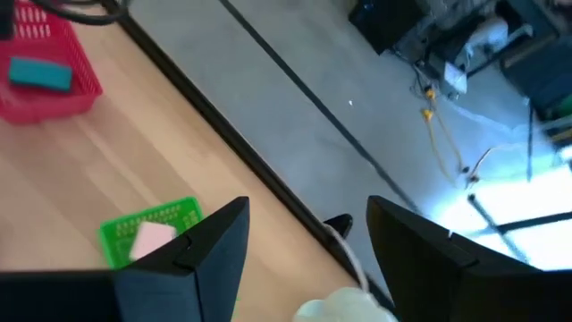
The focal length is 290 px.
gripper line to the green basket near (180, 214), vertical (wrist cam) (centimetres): 14.3 down
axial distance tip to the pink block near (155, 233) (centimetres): 19.2
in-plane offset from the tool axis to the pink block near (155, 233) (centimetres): 16.2 left, 14.6 down
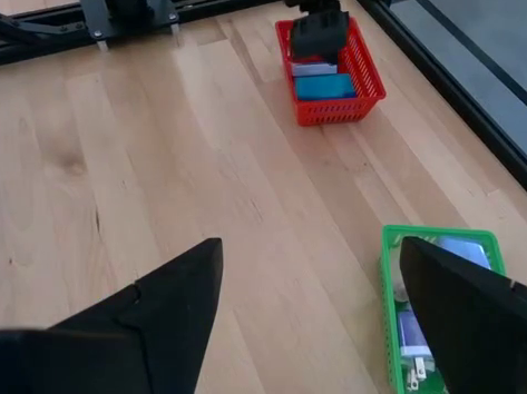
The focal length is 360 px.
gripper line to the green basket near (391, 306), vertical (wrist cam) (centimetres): 15.0 down
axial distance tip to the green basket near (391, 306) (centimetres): 16.5
